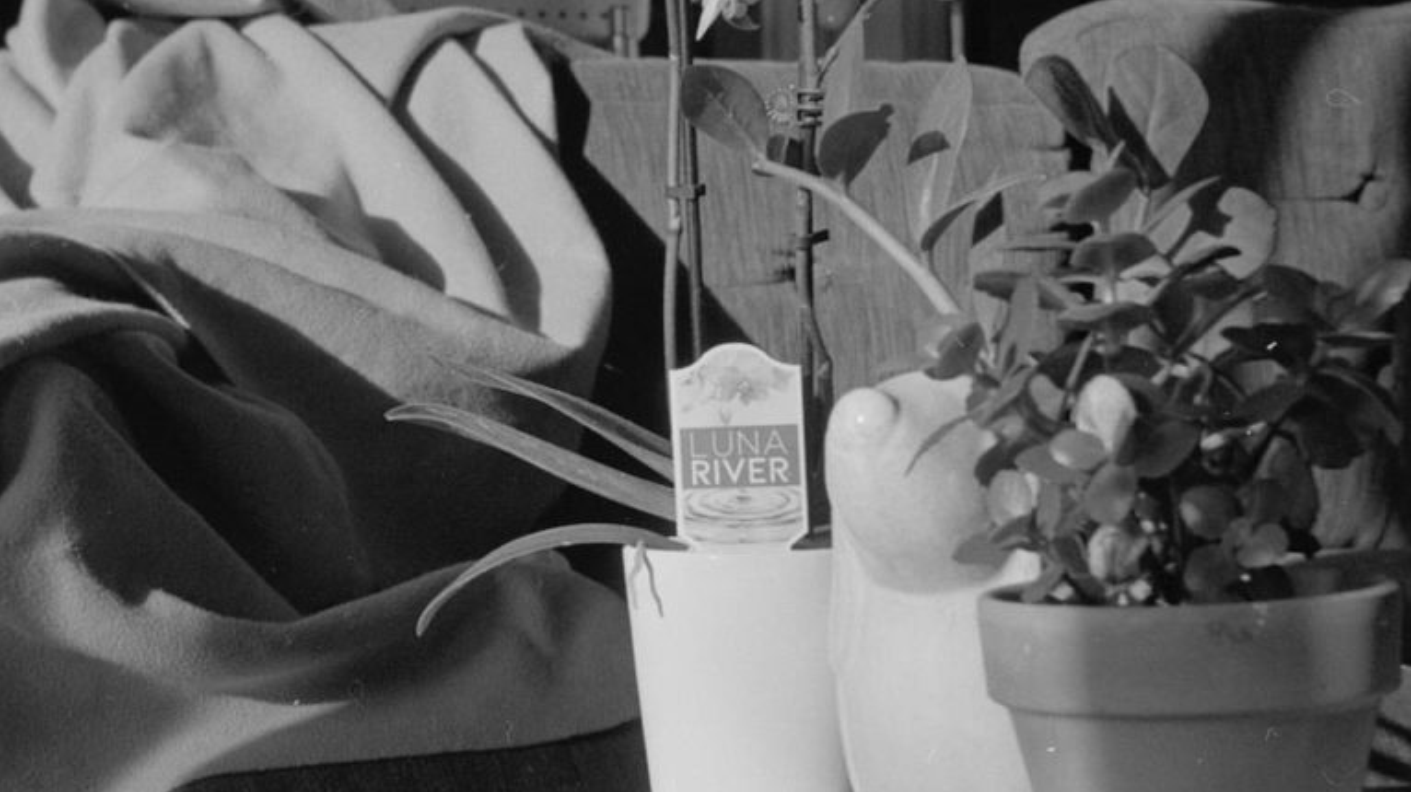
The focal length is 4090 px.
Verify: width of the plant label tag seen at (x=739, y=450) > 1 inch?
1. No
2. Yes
2
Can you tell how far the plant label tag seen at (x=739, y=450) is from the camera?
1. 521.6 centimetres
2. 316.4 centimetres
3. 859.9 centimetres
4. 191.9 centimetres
4
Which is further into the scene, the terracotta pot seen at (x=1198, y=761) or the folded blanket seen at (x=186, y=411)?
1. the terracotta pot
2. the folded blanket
2
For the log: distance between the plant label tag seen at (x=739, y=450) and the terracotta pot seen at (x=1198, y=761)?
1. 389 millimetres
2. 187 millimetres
1
